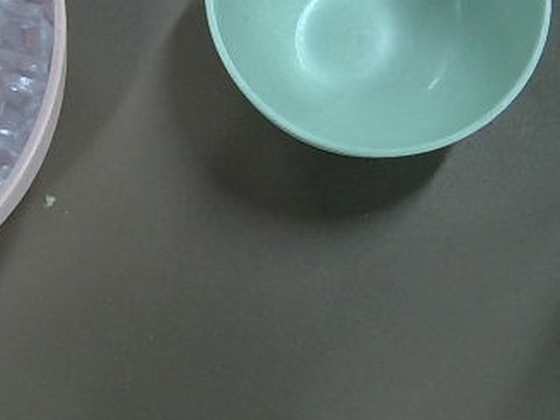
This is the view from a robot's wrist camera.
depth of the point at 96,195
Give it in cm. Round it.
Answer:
35 cm or so.
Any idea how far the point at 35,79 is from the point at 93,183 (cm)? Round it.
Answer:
7 cm
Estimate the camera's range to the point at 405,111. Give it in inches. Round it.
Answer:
Approximately 13 in.
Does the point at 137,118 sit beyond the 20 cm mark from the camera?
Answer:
yes
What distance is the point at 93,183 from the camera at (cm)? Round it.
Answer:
It's about 35 cm away.
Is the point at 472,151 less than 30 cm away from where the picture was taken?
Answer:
no
